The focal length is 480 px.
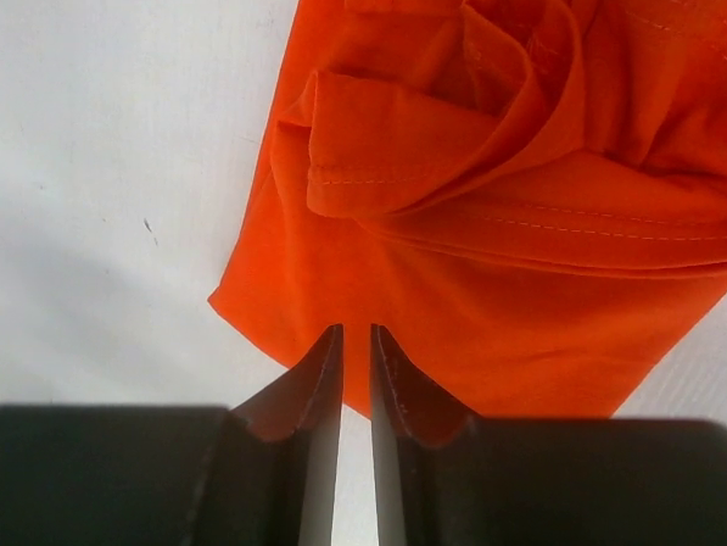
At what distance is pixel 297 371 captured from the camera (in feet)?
0.332

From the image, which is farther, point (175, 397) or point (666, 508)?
point (175, 397)

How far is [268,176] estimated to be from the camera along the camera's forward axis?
0.207m

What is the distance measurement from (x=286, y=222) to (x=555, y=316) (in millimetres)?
108

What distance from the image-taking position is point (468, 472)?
0.035m

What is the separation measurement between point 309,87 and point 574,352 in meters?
0.133

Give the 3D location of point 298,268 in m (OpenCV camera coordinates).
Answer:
(-0.027, -0.002, 0.196)

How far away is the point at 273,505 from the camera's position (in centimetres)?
5.5

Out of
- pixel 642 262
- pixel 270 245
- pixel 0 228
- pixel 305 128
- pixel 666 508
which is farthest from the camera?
pixel 0 228

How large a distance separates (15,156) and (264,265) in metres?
0.195

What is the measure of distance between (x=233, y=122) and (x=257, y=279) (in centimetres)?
7.5

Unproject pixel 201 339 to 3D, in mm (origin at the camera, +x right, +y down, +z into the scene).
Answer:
(-96, 39, 280)

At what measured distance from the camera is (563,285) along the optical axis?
15.8 cm

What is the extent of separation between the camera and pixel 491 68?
5.65 inches

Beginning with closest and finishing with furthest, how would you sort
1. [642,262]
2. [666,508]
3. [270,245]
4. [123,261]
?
1. [666,508]
2. [642,262]
3. [270,245]
4. [123,261]

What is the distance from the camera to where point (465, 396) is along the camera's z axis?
0.605 feet

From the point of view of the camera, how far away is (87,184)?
0.892 feet

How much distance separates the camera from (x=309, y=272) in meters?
0.195

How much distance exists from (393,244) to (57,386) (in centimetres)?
32.1

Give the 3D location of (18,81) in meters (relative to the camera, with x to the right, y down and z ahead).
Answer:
(-0.195, -0.108, 0.263)

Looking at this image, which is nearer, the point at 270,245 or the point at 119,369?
the point at 270,245

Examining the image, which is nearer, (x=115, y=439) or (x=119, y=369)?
(x=115, y=439)

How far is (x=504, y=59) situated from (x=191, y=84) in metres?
0.153
